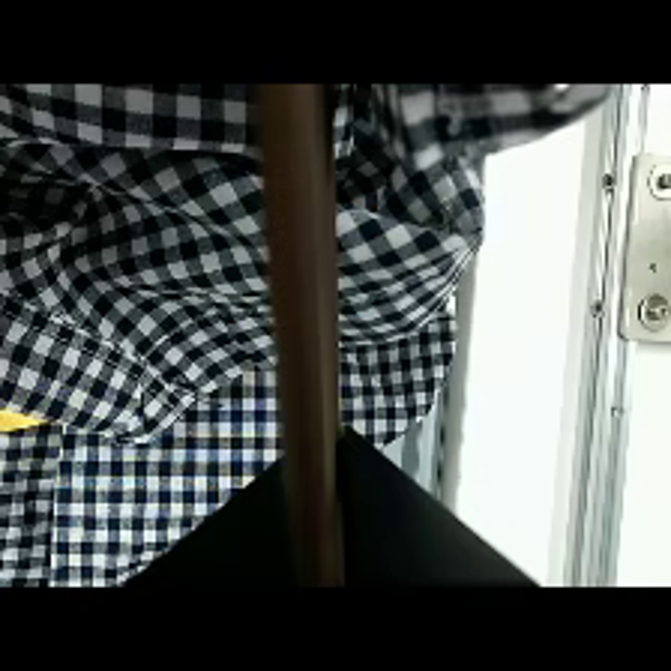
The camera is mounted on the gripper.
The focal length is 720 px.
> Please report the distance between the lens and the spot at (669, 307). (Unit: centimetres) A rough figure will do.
39 cm
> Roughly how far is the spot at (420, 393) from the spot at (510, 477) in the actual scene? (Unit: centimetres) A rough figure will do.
9 cm
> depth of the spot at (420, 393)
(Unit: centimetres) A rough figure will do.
34 cm
